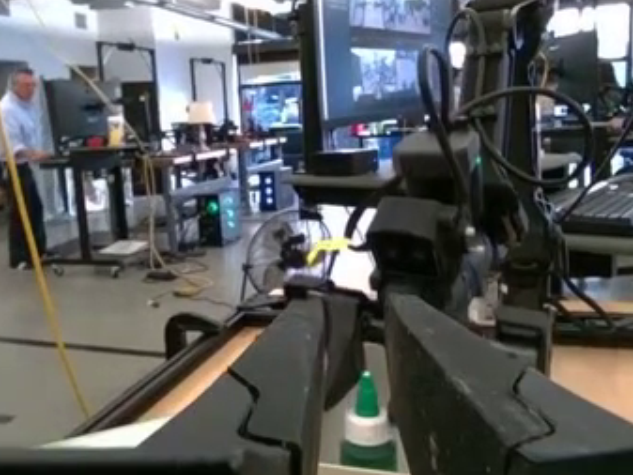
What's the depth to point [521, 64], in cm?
about 57.7 centimeters
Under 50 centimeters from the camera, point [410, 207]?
yes
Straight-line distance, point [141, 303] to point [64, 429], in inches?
about 54.1 inches
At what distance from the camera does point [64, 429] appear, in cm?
about 219.8 centimeters
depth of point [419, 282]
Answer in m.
about 0.402 meters
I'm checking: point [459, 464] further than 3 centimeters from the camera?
yes
